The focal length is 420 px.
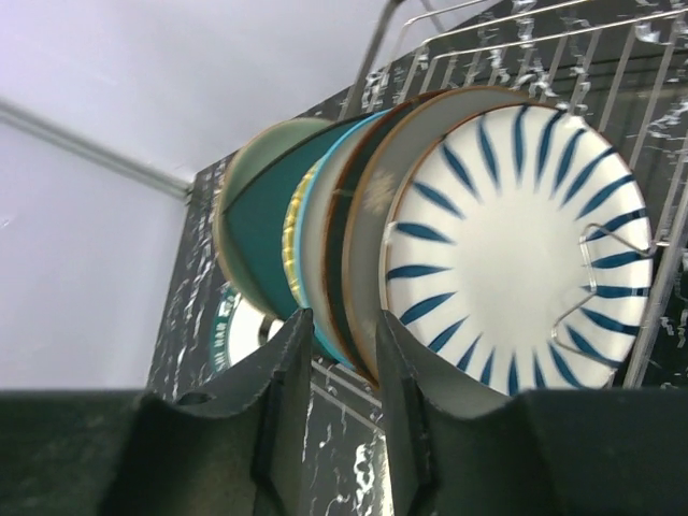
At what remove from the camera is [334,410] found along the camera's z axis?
46.8 centimetres

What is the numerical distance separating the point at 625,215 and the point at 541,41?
24.9cm

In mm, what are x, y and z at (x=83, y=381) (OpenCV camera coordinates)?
(-500, 223, 785)

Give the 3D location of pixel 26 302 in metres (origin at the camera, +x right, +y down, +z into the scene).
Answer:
(-0.571, 0.071, 0.738)

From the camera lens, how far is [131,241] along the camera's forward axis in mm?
892

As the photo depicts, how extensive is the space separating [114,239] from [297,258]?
0.747 m

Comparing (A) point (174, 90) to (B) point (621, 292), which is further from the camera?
(A) point (174, 90)

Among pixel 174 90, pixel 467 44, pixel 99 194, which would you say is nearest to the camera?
pixel 467 44

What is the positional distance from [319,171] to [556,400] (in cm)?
24.9

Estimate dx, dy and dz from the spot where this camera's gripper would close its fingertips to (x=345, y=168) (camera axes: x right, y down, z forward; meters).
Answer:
(0.000, -0.072, 0.085)

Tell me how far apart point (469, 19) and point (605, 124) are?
9.67 inches

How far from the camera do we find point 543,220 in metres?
0.273

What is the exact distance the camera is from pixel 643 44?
14.32 inches

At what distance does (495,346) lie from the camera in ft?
0.865

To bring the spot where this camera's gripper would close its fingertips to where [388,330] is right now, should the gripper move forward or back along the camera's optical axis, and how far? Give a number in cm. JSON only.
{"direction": "back", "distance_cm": 3.1}

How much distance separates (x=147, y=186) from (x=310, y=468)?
3.191ft

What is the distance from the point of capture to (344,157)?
0.859ft

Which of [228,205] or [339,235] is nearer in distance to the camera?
[339,235]

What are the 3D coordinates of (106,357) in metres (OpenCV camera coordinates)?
(-0.476, 0.187, 0.823)

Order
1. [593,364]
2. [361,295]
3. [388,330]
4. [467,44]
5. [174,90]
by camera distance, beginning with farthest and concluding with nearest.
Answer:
[174,90]
[467,44]
[593,364]
[361,295]
[388,330]

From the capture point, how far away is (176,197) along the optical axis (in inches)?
38.63

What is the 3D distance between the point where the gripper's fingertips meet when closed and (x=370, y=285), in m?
0.082

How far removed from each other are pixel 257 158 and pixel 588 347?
0.956 ft

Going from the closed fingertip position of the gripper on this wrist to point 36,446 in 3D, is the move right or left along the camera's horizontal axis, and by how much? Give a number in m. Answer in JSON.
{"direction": "left", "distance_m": 0.022}

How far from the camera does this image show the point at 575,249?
11.11 inches

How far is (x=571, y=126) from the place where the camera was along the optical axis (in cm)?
26.8
